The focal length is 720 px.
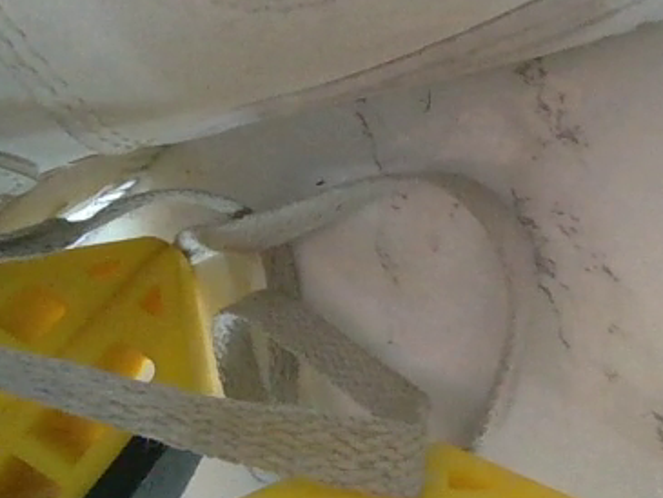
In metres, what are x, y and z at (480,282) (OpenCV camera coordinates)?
(0.023, 0.005, 0.108)

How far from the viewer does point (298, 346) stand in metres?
0.13

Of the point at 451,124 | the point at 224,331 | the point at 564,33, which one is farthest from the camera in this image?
the point at 224,331

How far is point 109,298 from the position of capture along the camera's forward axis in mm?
136

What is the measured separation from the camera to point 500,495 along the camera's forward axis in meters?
0.08

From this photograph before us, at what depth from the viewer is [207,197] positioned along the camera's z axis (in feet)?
0.48

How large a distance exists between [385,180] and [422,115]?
13 millimetres

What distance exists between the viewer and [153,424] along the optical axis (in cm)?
9.0

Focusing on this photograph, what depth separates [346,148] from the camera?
0.392 feet

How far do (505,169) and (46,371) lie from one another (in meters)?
0.07

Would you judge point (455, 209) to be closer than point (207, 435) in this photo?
No

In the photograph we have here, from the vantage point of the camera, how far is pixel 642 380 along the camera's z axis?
9.3 cm

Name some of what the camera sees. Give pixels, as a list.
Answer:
- flat lace (104,389)

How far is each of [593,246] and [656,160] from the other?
0.01 metres

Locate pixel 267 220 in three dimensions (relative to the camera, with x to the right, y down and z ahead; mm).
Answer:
(-11, -5, 132)

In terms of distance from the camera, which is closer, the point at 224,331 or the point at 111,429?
the point at 111,429

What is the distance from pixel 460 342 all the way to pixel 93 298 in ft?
0.22

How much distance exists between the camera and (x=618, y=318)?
0.09 meters
